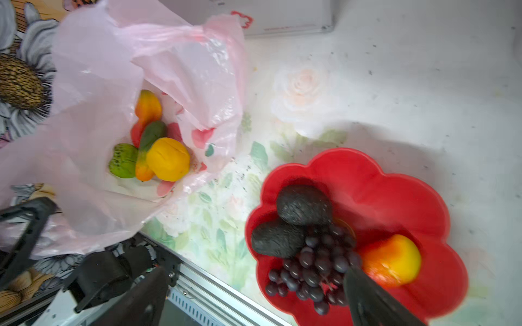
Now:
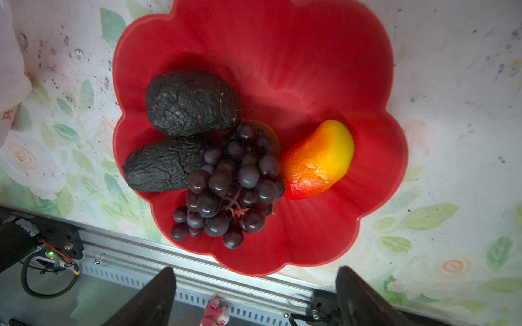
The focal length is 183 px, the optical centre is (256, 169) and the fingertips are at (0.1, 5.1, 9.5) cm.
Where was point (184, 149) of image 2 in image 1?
[292, 232]
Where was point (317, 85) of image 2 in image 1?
[391, 209]
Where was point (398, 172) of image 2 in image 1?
[460, 289]
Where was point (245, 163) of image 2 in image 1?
[336, 253]
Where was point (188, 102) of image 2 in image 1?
[306, 209]
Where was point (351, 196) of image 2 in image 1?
[420, 298]
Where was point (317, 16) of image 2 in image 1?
[396, 181]
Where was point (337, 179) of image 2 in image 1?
[408, 281]
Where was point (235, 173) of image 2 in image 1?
[331, 259]
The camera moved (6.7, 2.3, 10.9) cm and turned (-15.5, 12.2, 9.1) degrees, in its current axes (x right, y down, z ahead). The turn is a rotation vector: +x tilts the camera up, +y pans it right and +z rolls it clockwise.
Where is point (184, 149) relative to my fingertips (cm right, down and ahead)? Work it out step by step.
Match in image 1: (292, 232)
Lens distortion: small
With the camera's turn undone = (292, 232) rotated by (15.5, -12.2, -9.1) degrees = (257, 176)
Disparity in x = 257 − 184 = 73 px
Pixels from centre = 257 − 256 = 1 px
Depth = (focal length × move right − pixels from centre × move ahead) / disparity = (183 × 6.7 − 1 × 10.9) / 73 = (1226.1 − 10.9) / 73 = 1215.2 / 73 = 16.6 cm
Right of the camera = (x − centre x) × depth / focal length = (184 − 256) × 16.6 / 183 = -6.5 cm
Down from the camera = (y − centre y) × depth / focal length = (149 − 169) × 16.6 / 183 = -1.8 cm
Offset = (right, down, depth) − fingertips = (-6.5, -1.8, 16.6) − (0.1, 5.1, 9.5) = (-6.6, -6.9, 7.1) cm
Would closing now pinch that exact spot? no
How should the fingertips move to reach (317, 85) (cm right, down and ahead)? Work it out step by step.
Match in image 1: (391, 209)
Lens distortion: small, but non-square pixels can throw off triangulation
Estimated depth ≈ 15.9 cm
Right of the camera ≈ 5.3 cm
Down from the camera ≈ -6.8 cm
Offset = (right, down, depth) − fingertips = (5.3, -6.8, 15.9) − (0.1, 5.1, 9.5) = (5.2, -11.9, 6.4) cm
Would closing now pinch that exact spot? no
